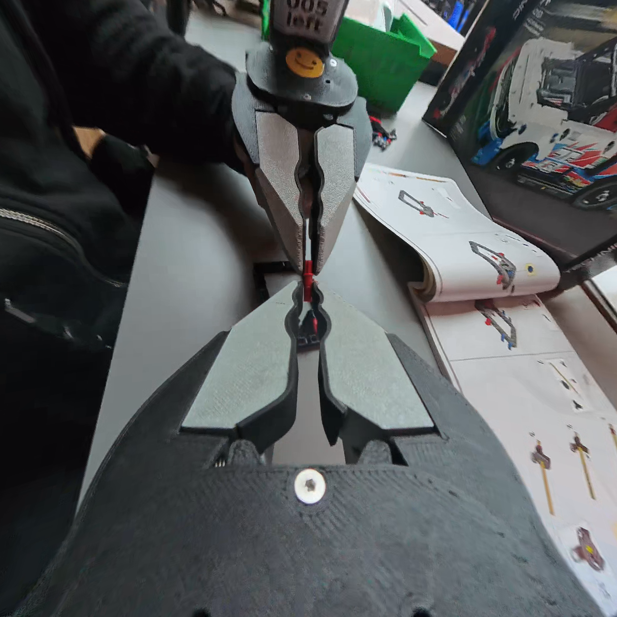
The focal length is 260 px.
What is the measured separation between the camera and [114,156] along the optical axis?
24.7 centimetres

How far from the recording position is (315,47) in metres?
0.177

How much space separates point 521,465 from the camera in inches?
8.37

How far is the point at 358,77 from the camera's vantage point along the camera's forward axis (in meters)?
0.477

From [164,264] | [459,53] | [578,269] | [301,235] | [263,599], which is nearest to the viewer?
[263,599]

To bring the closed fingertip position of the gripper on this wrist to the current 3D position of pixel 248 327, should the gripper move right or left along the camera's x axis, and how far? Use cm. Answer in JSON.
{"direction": "left", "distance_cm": 2.2}

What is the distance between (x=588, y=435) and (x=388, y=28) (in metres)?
0.770

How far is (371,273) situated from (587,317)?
320mm

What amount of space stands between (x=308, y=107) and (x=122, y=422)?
9.12 inches

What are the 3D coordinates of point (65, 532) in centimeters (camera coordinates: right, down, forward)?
(-19.1, 17.5, 20.3)

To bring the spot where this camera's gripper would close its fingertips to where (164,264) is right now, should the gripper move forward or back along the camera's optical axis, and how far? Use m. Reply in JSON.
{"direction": "forward", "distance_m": 0.072}

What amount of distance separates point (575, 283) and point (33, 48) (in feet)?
1.980

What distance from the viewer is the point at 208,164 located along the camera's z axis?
30.6cm

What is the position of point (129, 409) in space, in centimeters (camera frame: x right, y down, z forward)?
(-11.5, 6.5, 16.6)

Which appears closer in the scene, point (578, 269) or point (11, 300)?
point (11, 300)

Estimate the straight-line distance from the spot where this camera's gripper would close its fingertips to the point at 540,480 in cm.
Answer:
25.0

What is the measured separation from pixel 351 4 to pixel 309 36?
18.53 inches

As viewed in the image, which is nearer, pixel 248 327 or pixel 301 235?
pixel 248 327

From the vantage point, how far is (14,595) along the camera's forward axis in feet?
0.602

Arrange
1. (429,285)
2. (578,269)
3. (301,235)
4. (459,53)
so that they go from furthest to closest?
(459,53) → (578,269) → (429,285) → (301,235)

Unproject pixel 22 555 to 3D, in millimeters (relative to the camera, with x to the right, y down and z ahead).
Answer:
(-211, 183, 191)

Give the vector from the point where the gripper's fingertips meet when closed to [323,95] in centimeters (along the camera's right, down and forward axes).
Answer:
(1.0, -12.3, 1.4)

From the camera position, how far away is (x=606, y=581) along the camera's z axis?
184 mm

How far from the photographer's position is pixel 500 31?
1.382ft

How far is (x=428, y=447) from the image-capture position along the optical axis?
2.39 inches

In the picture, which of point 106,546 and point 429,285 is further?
point 429,285

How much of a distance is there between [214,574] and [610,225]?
0.439 m
